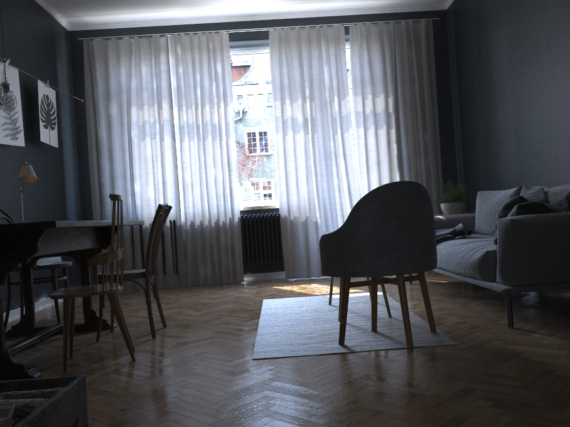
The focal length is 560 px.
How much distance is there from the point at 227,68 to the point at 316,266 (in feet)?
7.85

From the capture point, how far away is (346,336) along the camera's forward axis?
3029 millimetres

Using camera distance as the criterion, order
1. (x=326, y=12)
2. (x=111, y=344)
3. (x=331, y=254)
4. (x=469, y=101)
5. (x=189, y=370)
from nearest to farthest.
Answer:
(x=189, y=370)
(x=331, y=254)
(x=111, y=344)
(x=469, y=101)
(x=326, y=12)

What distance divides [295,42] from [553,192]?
3.57 metres

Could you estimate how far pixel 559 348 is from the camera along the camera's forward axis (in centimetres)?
249

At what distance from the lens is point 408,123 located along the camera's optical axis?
614 cm

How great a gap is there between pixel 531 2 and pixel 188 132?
3.55 m

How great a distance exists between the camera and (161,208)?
11.2ft

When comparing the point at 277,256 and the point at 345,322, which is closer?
the point at 345,322

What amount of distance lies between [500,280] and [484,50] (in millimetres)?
3098

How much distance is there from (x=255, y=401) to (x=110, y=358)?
1185 millimetres

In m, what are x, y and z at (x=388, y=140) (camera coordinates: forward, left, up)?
(6.13, -1.15, 0.80)

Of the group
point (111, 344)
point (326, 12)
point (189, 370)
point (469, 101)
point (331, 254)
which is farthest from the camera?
point (326, 12)

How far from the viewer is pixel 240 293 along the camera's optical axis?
520 cm

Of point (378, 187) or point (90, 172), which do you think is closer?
point (378, 187)

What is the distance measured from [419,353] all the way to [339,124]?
394 cm

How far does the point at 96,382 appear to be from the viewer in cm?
247

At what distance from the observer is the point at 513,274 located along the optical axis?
2944 mm

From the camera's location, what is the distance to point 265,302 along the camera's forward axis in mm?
4510

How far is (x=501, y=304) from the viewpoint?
369 centimetres

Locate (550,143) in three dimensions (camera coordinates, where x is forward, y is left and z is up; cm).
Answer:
(417, -201, 53)

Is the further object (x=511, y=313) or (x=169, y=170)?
(x=169, y=170)

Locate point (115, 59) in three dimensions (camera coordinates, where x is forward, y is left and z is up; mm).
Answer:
(6118, 1849, 1681)
